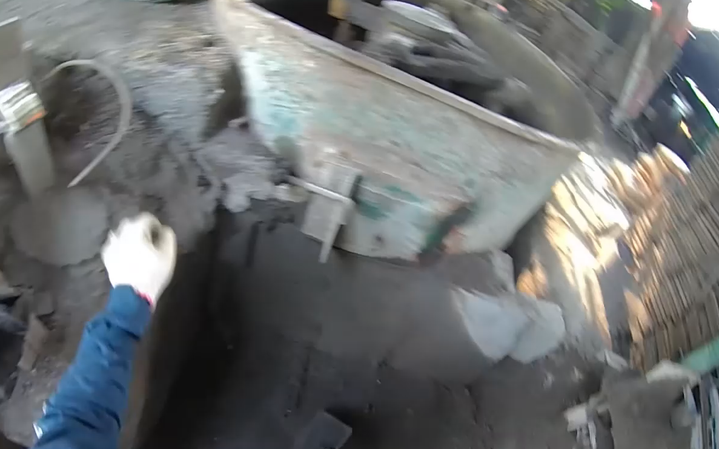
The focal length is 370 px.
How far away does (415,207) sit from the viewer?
3.339ft

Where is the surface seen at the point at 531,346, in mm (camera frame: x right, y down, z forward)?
(777, 487, 1450)

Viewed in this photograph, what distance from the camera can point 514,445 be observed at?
1.44 m

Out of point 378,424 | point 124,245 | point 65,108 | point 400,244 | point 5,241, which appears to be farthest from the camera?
point 378,424

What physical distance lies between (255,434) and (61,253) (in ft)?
3.64

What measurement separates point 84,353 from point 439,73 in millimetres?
1185

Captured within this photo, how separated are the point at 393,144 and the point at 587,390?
1.73 m

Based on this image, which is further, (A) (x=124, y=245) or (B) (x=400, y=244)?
(B) (x=400, y=244)

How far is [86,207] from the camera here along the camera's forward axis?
2.164ft

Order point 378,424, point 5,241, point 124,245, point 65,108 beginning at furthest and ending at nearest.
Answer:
1. point 378,424
2. point 65,108
3. point 5,241
4. point 124,245

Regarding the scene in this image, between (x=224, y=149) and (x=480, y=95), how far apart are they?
3.097 ft

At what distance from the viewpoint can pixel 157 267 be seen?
44.4cm

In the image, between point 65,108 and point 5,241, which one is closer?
point 5,241

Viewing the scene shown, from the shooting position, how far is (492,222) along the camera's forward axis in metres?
1.16

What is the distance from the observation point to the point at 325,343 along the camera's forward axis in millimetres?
1453

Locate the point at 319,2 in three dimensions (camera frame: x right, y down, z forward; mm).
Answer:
(-128, -1067, 1548)

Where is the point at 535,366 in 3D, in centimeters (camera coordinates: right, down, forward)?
(95.7, 68.6, 170.0)

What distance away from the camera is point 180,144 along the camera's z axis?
0.95 m

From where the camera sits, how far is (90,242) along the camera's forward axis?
67.8cm

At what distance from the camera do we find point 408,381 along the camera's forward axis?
1507 millimetres

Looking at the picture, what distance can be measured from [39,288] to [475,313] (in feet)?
4.45

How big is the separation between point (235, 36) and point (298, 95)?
26.0 centimetres
